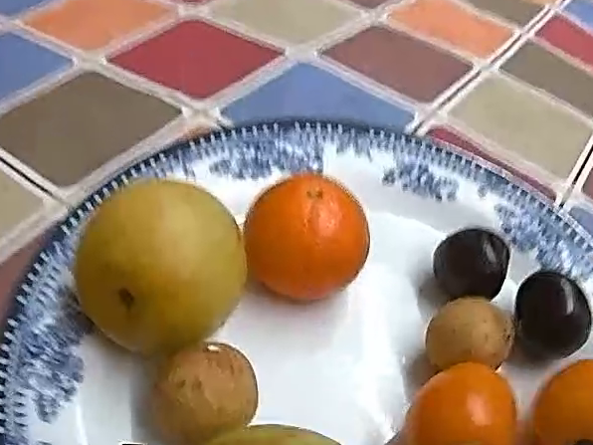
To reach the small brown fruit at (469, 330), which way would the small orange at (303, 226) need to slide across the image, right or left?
Right

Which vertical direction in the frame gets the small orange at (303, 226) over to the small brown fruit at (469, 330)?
Down

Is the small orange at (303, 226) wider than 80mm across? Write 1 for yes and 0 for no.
0

